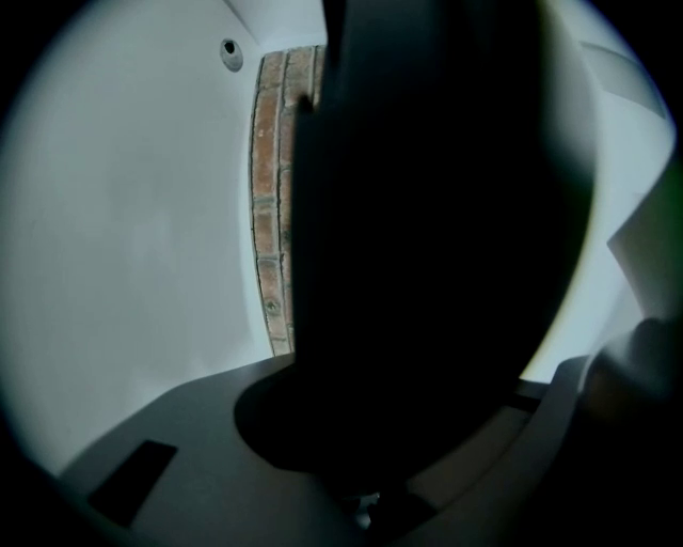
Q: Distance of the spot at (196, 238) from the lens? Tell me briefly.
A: It's about 8.3 inches away.
